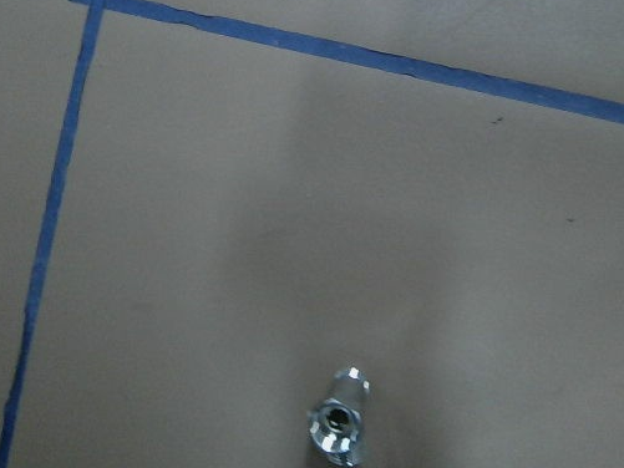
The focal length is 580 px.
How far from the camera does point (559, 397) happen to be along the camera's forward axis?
307mm

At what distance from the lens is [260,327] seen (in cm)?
33.8

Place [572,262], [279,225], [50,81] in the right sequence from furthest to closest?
[50,81]
[279,225]
[572,262]

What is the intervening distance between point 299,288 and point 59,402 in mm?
169

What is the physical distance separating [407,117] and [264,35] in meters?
0.094

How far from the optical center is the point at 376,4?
309 mm

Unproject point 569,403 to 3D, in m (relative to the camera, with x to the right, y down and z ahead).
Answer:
(0.139, 0.092, 0.306)

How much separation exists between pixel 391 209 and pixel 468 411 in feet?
0.391

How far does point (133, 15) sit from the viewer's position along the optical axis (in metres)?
0.339

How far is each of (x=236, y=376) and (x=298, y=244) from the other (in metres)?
0.086

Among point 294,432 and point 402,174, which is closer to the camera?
point 402,174

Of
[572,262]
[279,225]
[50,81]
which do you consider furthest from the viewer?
[50,81]

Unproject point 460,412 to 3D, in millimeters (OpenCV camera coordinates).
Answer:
(82, 99, 319)

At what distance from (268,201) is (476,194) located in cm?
11.6

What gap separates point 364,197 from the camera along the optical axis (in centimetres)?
31.9

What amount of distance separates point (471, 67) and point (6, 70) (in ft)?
0.910

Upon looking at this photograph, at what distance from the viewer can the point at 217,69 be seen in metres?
0.331

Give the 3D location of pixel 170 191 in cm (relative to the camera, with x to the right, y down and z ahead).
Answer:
(-8.3, -2.5, 34.3)

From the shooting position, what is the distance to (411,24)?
0.307 meters

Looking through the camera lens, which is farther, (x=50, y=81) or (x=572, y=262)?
(x=50, y=81)

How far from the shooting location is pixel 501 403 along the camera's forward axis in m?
0.313

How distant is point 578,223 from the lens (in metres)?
0.297
